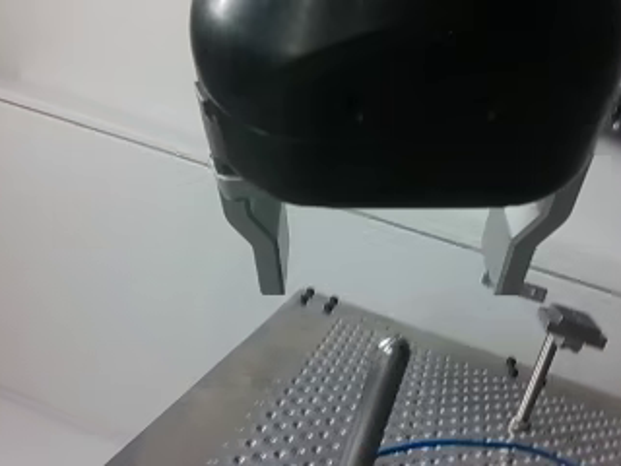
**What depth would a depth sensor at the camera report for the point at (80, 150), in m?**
Its depth is about 1.28 m.

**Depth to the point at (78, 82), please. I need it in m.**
1.51 m or so.

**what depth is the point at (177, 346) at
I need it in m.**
The point at (177, 346) sits about 1.31 m away.

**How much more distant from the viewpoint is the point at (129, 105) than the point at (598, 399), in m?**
Roughly 0.87 m farther from the camera.

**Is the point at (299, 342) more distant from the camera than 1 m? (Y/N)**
N

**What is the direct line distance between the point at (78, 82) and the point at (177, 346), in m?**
My estimate is 0.71 m.

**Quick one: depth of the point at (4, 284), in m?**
It's about 1.40 m away.

